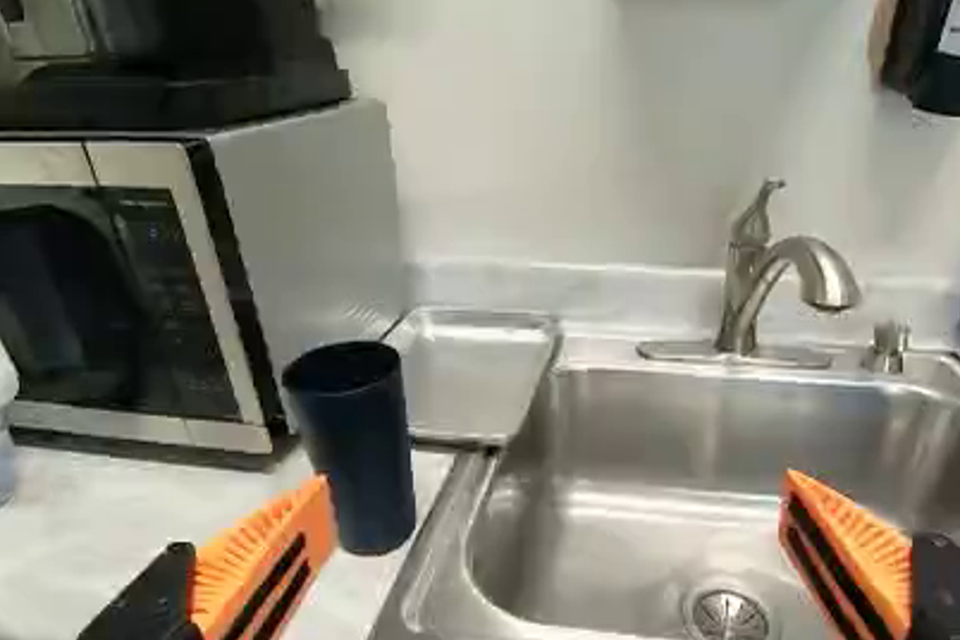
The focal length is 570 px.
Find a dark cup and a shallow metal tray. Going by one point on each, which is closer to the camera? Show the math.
Dark cup: at (352, 457), depth ≈ 43.8 cm
Shallow metal tray: at (476, 380), depth ≈ 72.6 cm
Comparison: 43.8 < 72.6
Answer: dark cup
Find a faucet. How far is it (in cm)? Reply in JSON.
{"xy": [746, 275], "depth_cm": 70.4}
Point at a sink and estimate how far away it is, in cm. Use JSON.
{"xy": [591, 483], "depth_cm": 81.3}
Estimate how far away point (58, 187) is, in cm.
45.2
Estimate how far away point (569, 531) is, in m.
0.766
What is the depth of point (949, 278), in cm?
77.7
